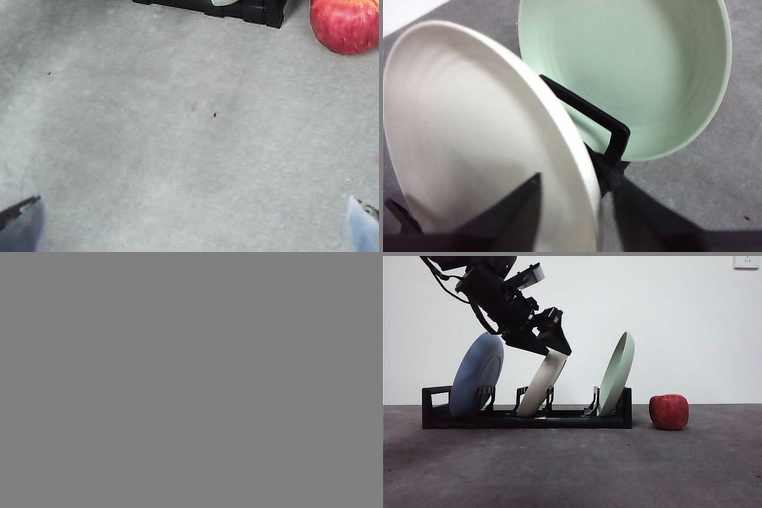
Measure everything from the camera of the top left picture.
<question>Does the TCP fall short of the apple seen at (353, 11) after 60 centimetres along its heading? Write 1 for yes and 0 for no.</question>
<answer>0</answer>
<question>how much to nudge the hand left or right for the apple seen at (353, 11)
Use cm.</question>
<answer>12.5 centimetres right</answer>
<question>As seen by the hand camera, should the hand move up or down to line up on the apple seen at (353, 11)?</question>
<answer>up</answer>
